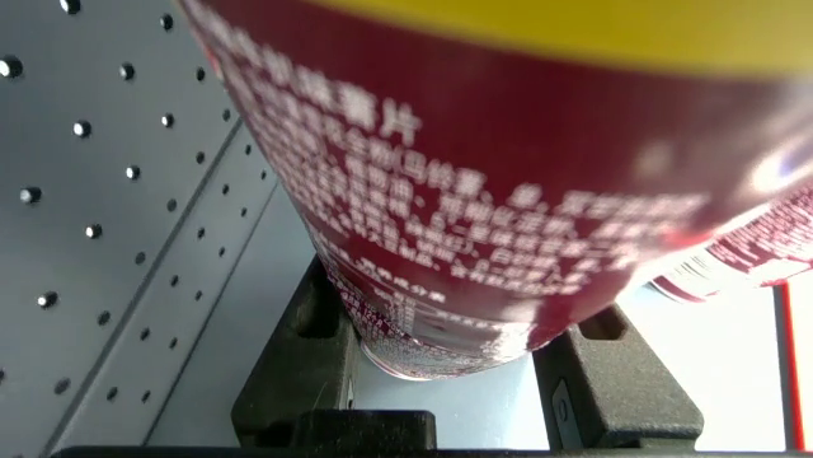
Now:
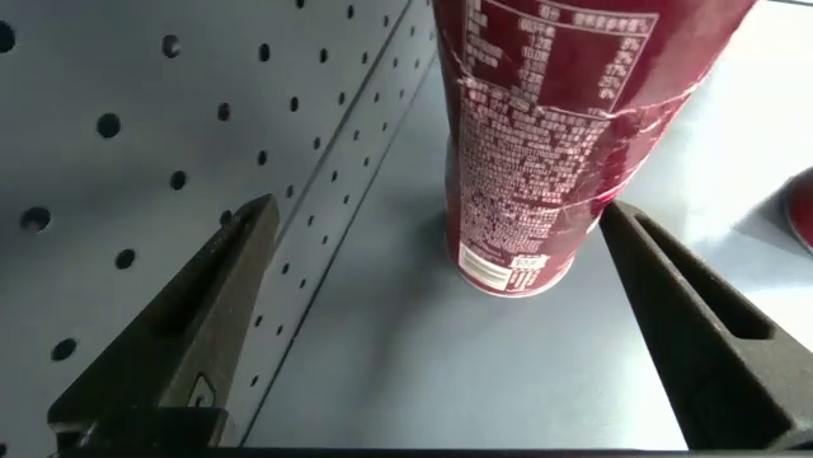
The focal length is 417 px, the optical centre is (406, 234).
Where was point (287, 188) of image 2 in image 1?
[136, 256]
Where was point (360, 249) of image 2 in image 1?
[235, 303]
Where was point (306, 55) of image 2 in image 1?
[144, 125]
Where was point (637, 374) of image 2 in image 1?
[499, 410]
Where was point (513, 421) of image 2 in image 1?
out of view
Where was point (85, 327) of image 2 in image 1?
out of view
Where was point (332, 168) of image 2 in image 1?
[194, 227]
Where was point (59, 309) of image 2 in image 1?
out of view
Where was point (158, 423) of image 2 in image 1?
on the gripper
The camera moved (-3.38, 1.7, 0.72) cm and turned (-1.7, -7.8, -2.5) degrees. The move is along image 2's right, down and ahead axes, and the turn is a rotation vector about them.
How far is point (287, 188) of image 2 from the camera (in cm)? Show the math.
Match in image 1: (136, 256)
Lens distortion: small
Corrected for the turn = (136, 256) rotated by (1.7, 7.8, 2.5) degrees = (210, 233)
Shift in x = 210 − 287 = -77 px
Pixels from centre = 210 − 406 = -196 px
Depth = (focal length × move right − pixels from centre × move ahead) ÷ shift = (417 × (-3.38) − (-196) × 0.72) ÷ (-77) = (-1409.46 − (-141.12)) ÷ (-77) = -1268.34 ÷ (-77) = 16.5 cm
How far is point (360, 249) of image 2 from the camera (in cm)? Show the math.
Match in image 1: (235, 303)
Lens distortion: small
Corrected for the turn = (235, 303) rotated by (1.7, 7.8, 2.5) degrees = (296, 282)
Shift in x = 296 − 360 = -64 px
Pixels from centre = 296 − 406 = -110 px
Depth = (focal length × move right − pixels from centre × move ahead) ÷ shift = (417 × (-3.38) − (-110) × 0.72) ÷ (-64) = (-1409.46 − (-79.2)) ÷ (-64) = -1330.26 ÷ (-64) = 20.8 cm
